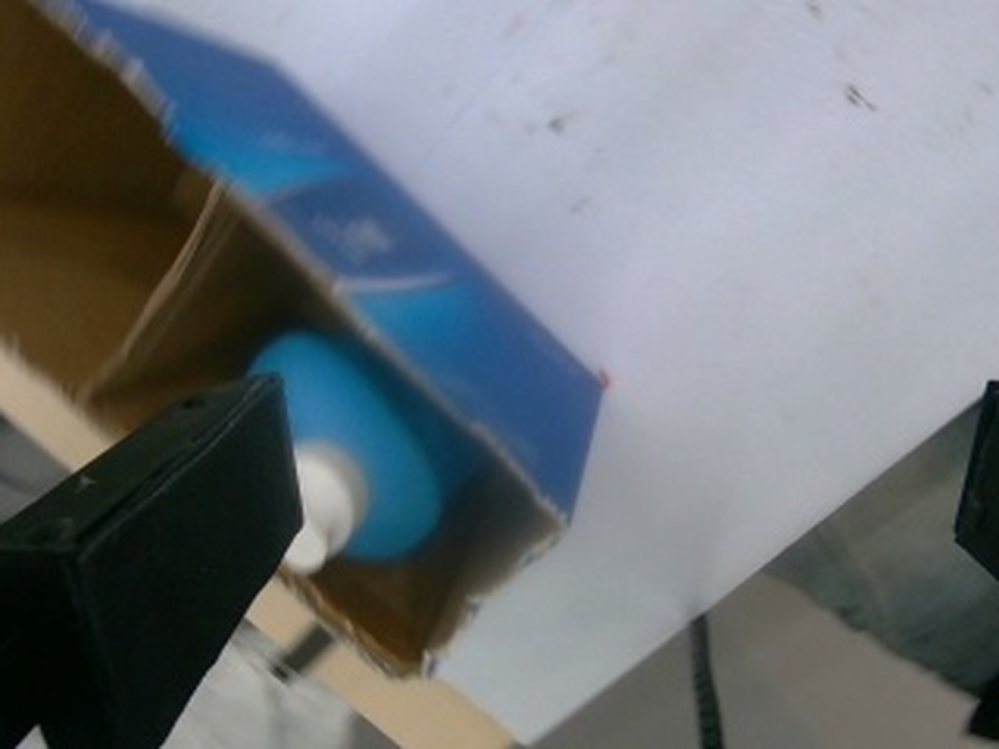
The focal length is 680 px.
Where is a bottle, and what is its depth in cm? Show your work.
Position in the image: (385, 460)
Endpoints: (354, 342), (393, 557)
Apparent size = √((393 - 354)² + (557 - 342)²) = 219 px
Real size ≈ 7.3 cm
Distance = focal length · real size / apparent size = 680 · 7.3 / 219 = 22.7 cm
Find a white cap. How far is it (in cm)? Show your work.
Position in the image: (332, 482)
Endpoints: (322, 561), (332, 446)
Apparent size = √((332 - 322)² + (561 - 446)²) = 115 px
Real size ≈ 3.3 cm
Distance = focal length · real size / apparent size = 680 · 3.3 / 115 = 19.5 cm
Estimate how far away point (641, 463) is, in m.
0.386
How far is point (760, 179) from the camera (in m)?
0.337
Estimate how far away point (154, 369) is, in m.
0.251
